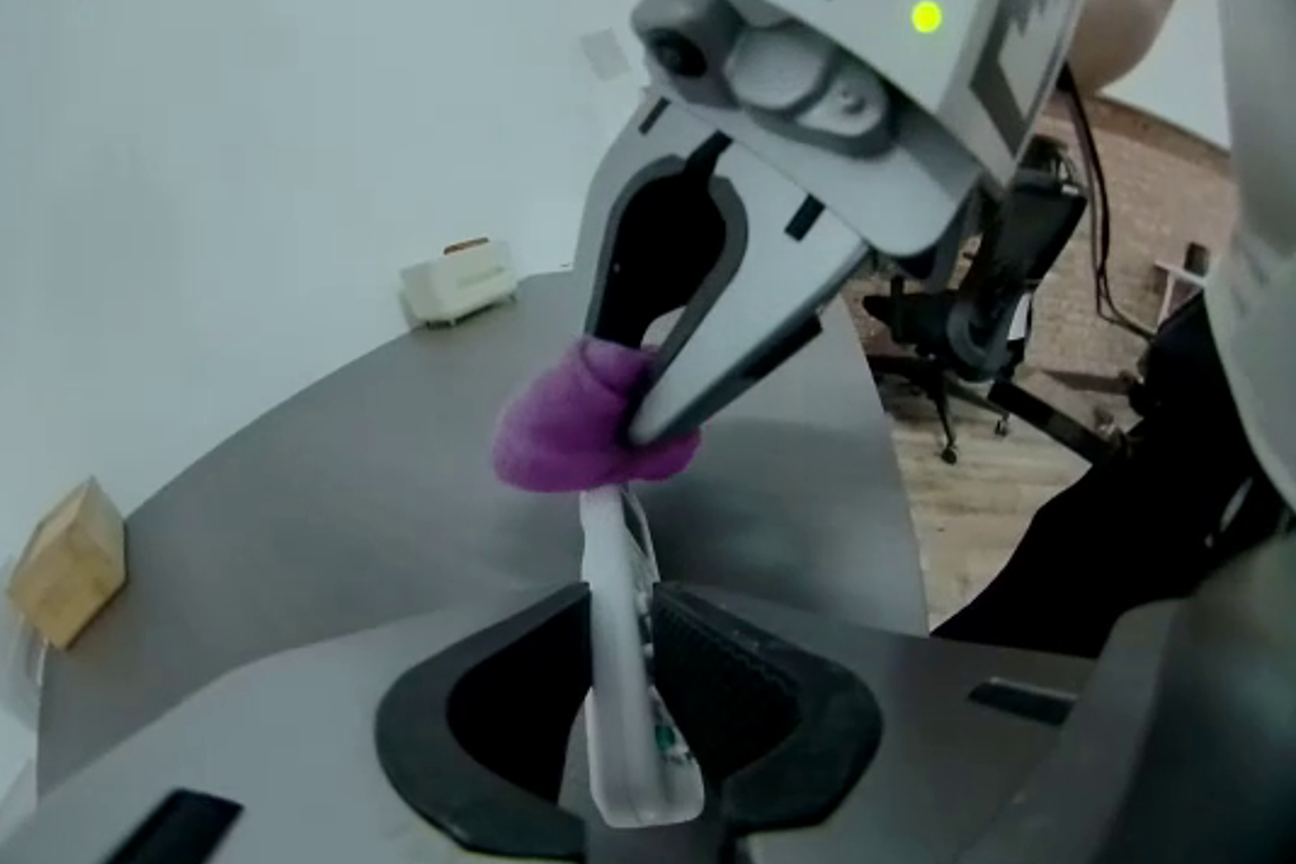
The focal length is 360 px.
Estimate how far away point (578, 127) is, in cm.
113.1
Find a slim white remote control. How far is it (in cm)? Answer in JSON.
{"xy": [615, 632], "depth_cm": 8.2}
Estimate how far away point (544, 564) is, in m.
0.172
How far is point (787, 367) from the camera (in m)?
0.301
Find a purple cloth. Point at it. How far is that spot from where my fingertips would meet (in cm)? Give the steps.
Where the fingertips would meet: at (638, 578), depth ≈ 11.0 cm
Purple cloth: at (573, 423), depth ≈ 11.7 cm
Forward = object depth - fingertip depth = 11.7 - 11.0 = 0.7 cm
Right of the fingertips ≈ -2.1 cm
Down from the fingertips ≈ -4.9 cm
Straight-line distance = sqrt(forward^2 + right^2 + down^2) = sqrt(0.7^2 + (-2.1)^2 + (-4.9)^2) = 5.4 cm
